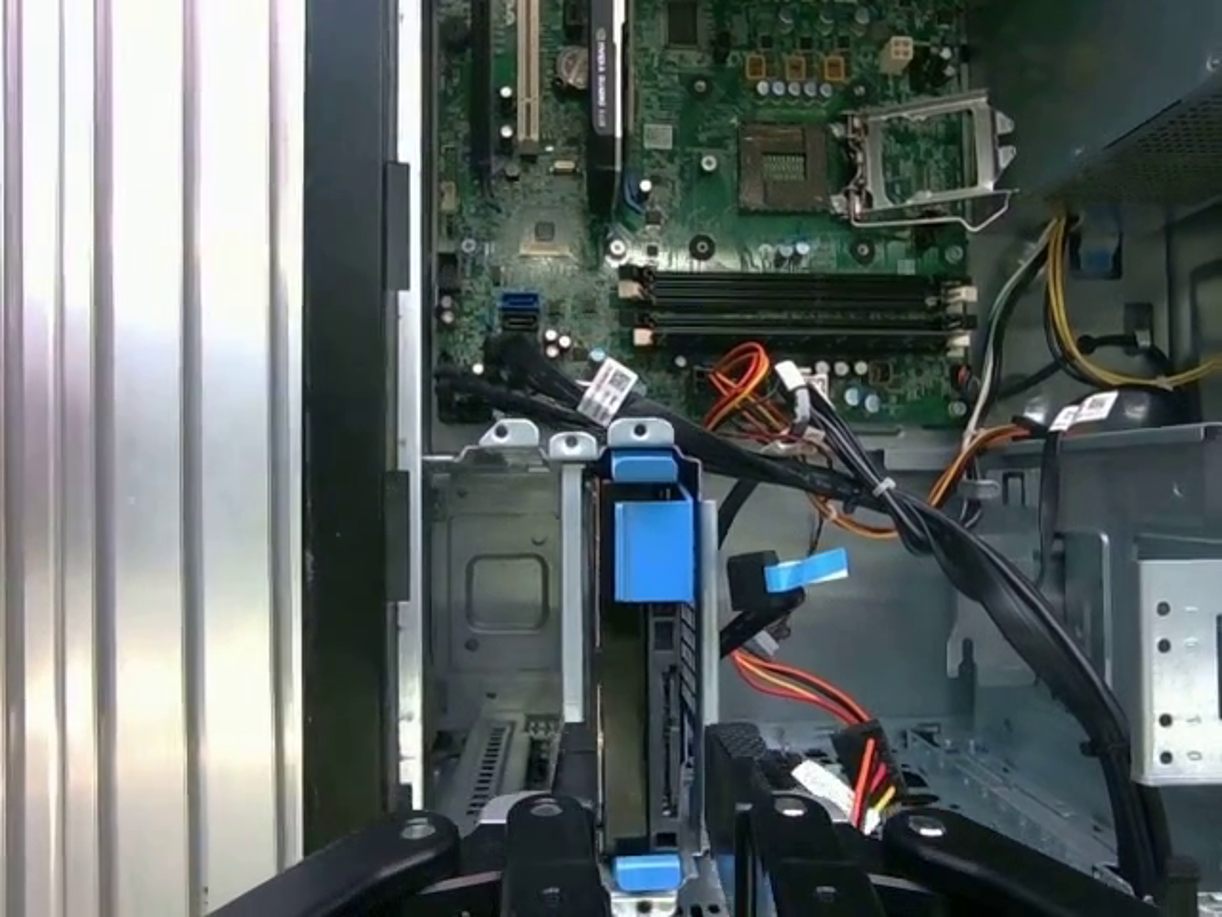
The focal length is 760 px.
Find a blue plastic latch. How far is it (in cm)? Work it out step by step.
Location: (652, 870)
Edges: (615, 875), (680, 871)
Size in pixels = sqrt((680 - 615)^2 + (875 - 871)^2) = 65 px
Physical size ≈ 1.7 cm
Depth = focal length * physical size / size in pixels = 760 * 1.7 / 65 = 19.9 cm
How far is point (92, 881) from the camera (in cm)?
34.0
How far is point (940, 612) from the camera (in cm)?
36.5
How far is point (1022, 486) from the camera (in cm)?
31.0
